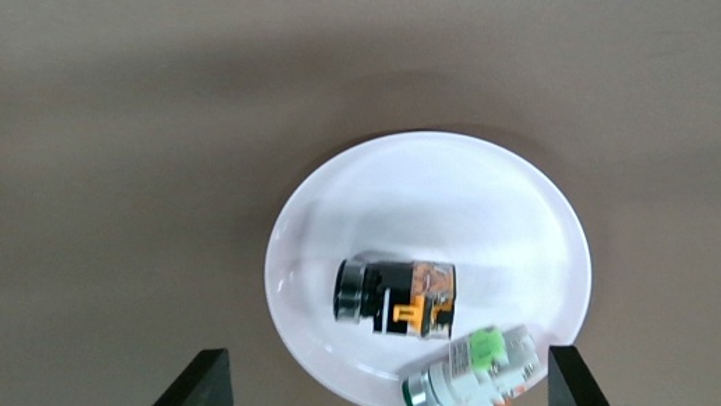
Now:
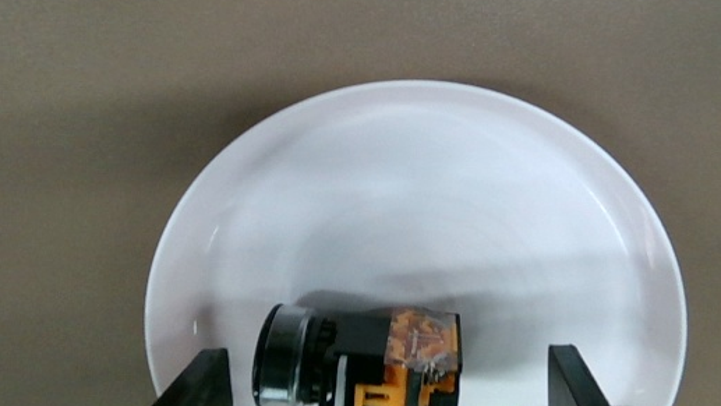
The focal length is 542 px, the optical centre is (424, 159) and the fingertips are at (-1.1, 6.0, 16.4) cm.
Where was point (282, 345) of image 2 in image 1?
[350, 283]
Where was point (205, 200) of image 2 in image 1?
[302, 196]
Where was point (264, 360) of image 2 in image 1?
[340, 291]
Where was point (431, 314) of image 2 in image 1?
[437, 266]
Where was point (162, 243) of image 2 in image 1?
[278, 222]
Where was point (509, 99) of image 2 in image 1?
[491, 145]
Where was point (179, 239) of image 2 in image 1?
[286, 219]
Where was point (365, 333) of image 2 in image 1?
[399, 277]
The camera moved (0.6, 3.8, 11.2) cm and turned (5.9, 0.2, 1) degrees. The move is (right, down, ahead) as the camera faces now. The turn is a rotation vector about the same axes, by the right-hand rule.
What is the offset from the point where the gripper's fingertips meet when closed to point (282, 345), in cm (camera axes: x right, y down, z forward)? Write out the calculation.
Match in image 1: (350, 283)
Lens distortion: small
Without the rotation = (350, 283) rotated by (-5.9, -0.2, -1) degrees = (349, 345)
Disparity in x = 349 - 282 = 67 px
Pixels from centre = 349 - 424 = -75 px
Depth = (focal length * move right - pixels from centre * move ahead) / disparity = (542 * 0.6 - (-75) * 11.2) / 67 = (325.2 - (-840)) / 67 = 1165.2 / 67 = 17.4 cm
Right of the camera = (x - centre x) * depth / focal length = (282 - 424) * 17.4 / 542 = -4.6 cm
Down from the camera = (y - centre y) * depth / focal length = (345 - 159) * 17.4 / 542 = 6.0 cm
Offset = (right, down, depth) - fingertips = (-4.6, 6.0, 17.4) - (-1.1, 6.0, 16.4) = (-3.5, 0.0, 1.0) cm
Between the fingers? maybe
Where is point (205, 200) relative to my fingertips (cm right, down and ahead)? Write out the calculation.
Match in image 1: (302, 196)
Lens distortion: small
Without the rotation = (302, 196) rotated by (-5.9, -0.2, -1) degrees = (300, 255)
Disparity in x = 300 - 205 = 95 px
Pixels from centre = 300 - 424 = -124 px
Depth = (focal length * move right - pixels from centre * move ahead) / disparity = (542 * 0.6 - (-124) * 11.2) / 95 = (325.2 - (-1388.8)) / 95 = 1714 / 95 = 18.0 cm
Right of the camera = (x - centre x) * depth / focal length = (205 - 424) * 18.0 / 542 = -7.3 cm
Down from the camera = (y - centre y) * depth / focal length = (200 - 159) * 18.0 / 542 = 1.4 cm
Offset = (right, down, depth) - fingertips = (-7.3, 1.4, 18.0) - (-1.1, 6.0, 16.4) = (-6.2, -4.6, 1.6) cm
Between the fingers? no
